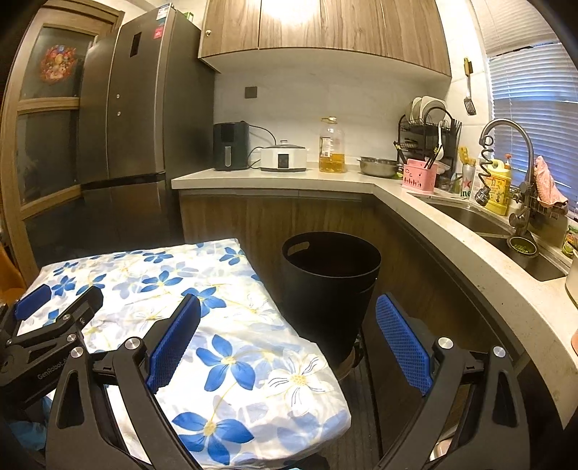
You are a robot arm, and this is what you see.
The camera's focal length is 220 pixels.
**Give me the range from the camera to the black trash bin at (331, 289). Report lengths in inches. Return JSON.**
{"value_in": 15}

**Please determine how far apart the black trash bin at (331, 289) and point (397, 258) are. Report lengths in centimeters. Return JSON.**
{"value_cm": 42}

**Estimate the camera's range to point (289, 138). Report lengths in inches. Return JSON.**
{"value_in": 56}

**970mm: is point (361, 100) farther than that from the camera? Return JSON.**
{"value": true}

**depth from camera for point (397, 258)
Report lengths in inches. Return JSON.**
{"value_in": 27}

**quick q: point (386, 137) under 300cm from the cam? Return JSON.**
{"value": true}

